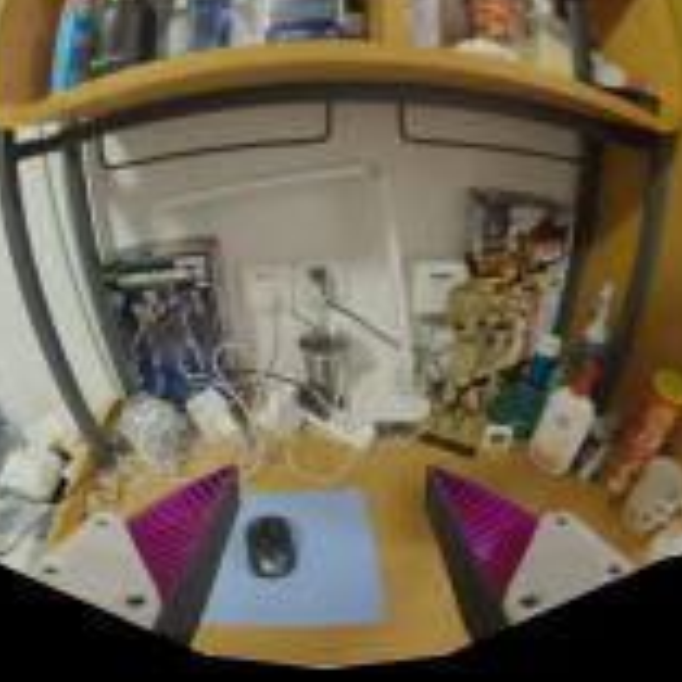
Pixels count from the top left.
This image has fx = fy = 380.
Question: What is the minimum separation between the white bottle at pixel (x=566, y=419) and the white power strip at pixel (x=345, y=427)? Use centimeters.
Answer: About 24.9 cm

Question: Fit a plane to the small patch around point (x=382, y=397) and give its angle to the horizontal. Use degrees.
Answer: About 3°

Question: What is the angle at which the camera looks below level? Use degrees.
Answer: About 33°

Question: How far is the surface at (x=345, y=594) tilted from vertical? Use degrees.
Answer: About 90°

